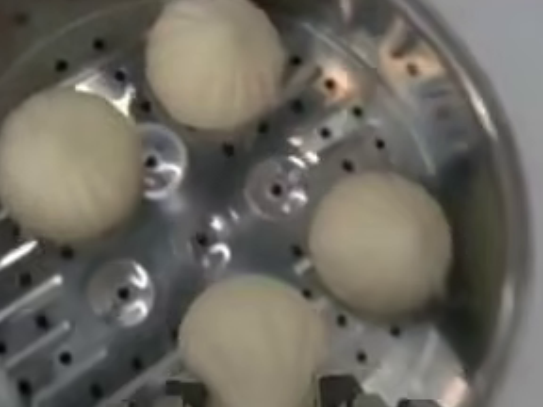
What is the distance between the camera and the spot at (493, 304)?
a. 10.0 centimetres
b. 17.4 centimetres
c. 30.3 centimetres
c
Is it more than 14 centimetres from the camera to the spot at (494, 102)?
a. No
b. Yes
b
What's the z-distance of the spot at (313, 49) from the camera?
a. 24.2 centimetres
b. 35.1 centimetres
b
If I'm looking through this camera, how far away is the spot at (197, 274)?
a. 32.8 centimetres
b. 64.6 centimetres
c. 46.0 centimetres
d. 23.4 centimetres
a
